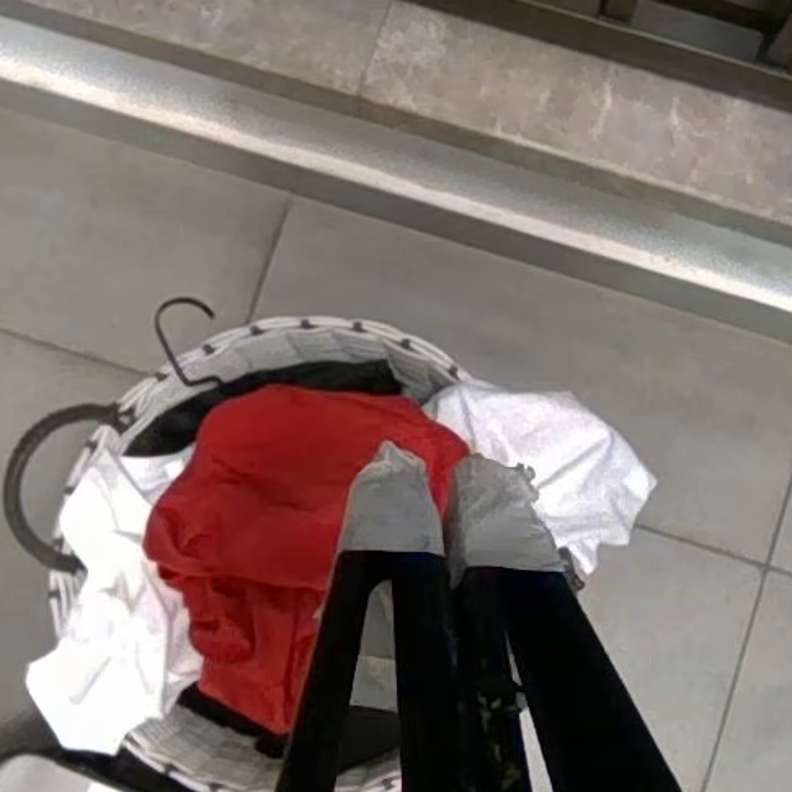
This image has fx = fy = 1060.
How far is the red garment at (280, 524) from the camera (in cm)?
73.2
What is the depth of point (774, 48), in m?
0.803
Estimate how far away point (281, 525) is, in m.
0.686
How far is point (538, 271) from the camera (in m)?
1.125
